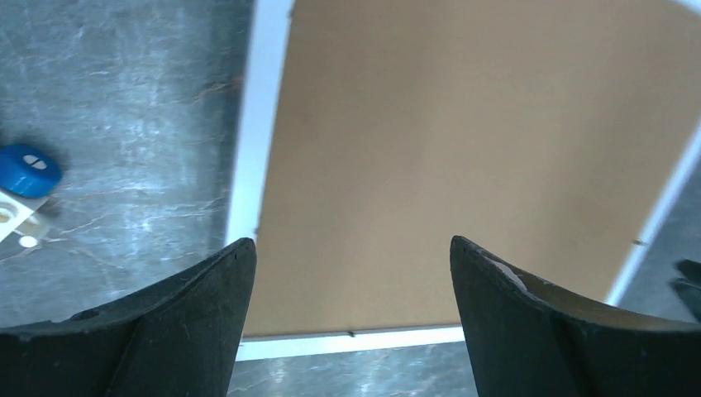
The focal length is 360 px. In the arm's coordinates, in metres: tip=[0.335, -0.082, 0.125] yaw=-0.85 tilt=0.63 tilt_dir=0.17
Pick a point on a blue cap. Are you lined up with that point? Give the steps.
Blue cap: pixel (30, 173)
Spot straight below the gripper: (300, 180)
Offset right in the image ≈ -0.135 m
Offset up in the image ≈ 0.022 m
Image right, in the arm's axes = (cos(yaw), sin(yaw)) = (cos(-0.85), sin(-0.85)) = (0.660, -0.751)
Image up, in the arm's axes = (-sin(yaw), cos(yaw)) = (0.751, 0.660)
Move = offset right * image right + offset up * image up = -0.135 * (0.660, -0.751) + 0.022 * (0.751, 0.660) = (-0.073, 0.116) m
New position = tip + move = (0.335, -0.082) + (-0.073, 0.116) = (0.262, 0.034) m
Distance to move = sqrt((-0.073)^2 + 0.116^2) = 0.137 m
Lined up (within 0.02 m)? 0.137 >= 0.02, so no
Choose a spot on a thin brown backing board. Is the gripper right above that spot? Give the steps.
Thin brown backing board: pixel (488, 119)
Spot straight below the gripper: (300, 180)
Offset right in the image ≈ 0.142 m
Offset up in the image ≈ 0.033 m
Image right, in the arm's axes = (cos(yaw), sin(yaw)) = (cos(-0.85), sin(-0.85)) = (0.660, -0.751)
Image up, in the arm's axes = (-sin(yaw), cos(yaw)) = (0.751, 0.660)
Move = offset right * image right + offset up * image up = 0.142 * (0.660, -0.751) + 0.033 * (0.751, 0.660) = (0.119, -0.085) m
New position = tip + move = (0.335, -0.082) + (0.119, -0.085) = (0.454, -0.167) m
Distance to move = sqrt(0.119^2 + (-0.085)^2) = 0.146 m
Lined up (within 0.02 m)? 0.146 >= 0.02, so no
